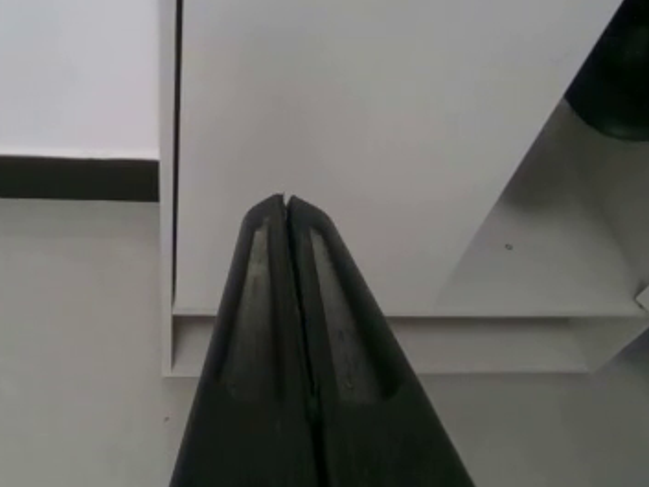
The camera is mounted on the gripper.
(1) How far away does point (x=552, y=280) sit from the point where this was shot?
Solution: roughly 53.5 centimeters
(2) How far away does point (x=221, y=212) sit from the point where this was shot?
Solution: roughly 35.8 centimeters
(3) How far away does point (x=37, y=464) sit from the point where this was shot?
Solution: roughly 45.2 centimeters
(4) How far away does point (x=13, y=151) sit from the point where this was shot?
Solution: roughly 54.4 centimeters
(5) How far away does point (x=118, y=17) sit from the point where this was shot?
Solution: roughly 47.2 centimeters
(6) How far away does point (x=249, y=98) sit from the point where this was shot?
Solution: roughly 29.9 centimeters
